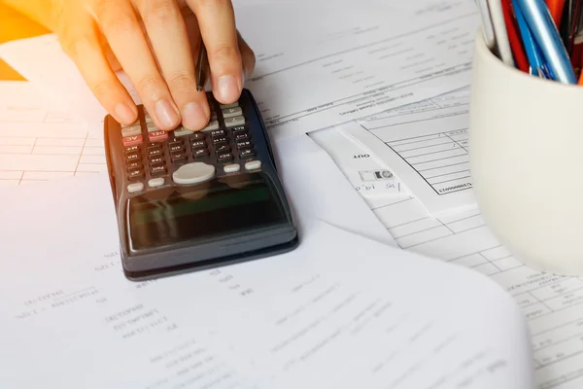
Before the grasp: does the black calculator at (197, 193) fit within a 6 cm grip aperture? Yes or no?
No
What length does the calculator display screen at (204, 210) have in centimeters? Number only.
6.9
Can u tell how long the calculator button at (193, 173) is
(in centimeters) Number only.
2.1
How much distance separates the camera from the black calculator at (197, 193) in centimeters? Number only.
45.7
